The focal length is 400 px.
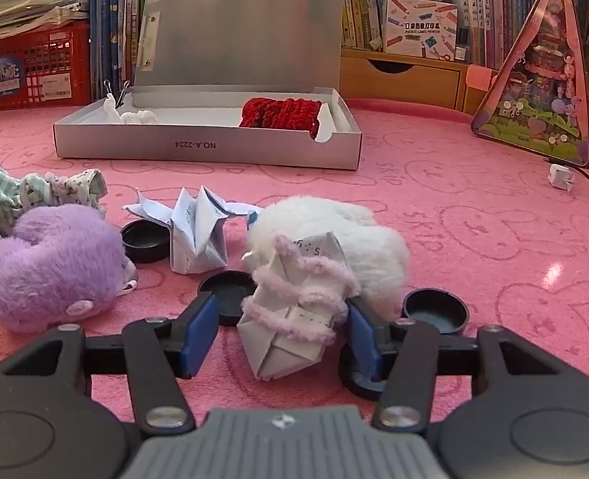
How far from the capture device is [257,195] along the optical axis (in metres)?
0.295

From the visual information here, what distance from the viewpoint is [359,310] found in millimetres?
123

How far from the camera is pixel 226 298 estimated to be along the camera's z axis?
0.616ft

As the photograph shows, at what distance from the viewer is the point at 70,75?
0.544 meters

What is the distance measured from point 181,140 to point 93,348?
0.278 metres

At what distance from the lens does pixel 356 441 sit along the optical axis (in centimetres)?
5.4

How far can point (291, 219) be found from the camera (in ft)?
0.601

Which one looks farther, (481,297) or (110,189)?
(110,189)

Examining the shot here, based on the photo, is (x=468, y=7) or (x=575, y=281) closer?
(x=575, y=281)

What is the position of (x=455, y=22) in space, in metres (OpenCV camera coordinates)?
(0.258, -0.335, 0.525)

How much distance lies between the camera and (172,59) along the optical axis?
0.543 metres

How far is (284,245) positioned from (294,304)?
0.91 inches

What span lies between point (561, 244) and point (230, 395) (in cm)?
25.8

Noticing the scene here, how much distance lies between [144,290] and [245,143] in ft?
0.602

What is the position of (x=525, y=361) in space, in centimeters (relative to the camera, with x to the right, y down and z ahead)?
(5.1, 2.8, 7.5)

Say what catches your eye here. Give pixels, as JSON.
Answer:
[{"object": "white fluffy toy", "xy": [343, 230]}]

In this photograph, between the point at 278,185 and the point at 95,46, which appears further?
the point at 95,46

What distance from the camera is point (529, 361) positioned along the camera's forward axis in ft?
0.244
